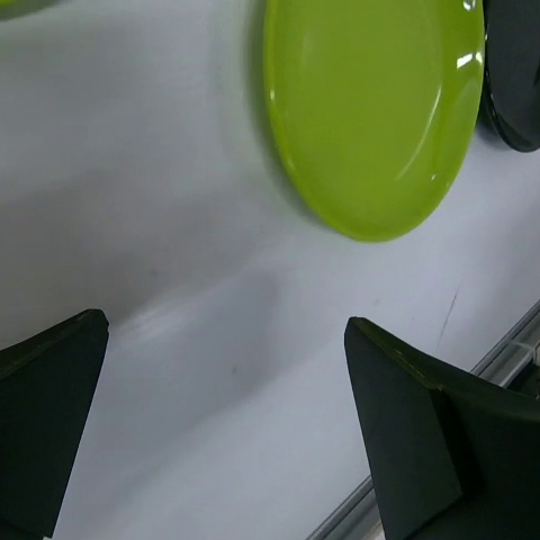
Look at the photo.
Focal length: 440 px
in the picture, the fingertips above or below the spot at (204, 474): above
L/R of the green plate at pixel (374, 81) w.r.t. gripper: right
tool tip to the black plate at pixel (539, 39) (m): 0.31
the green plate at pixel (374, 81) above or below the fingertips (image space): above
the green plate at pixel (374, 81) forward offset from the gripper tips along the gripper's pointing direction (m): 0.12
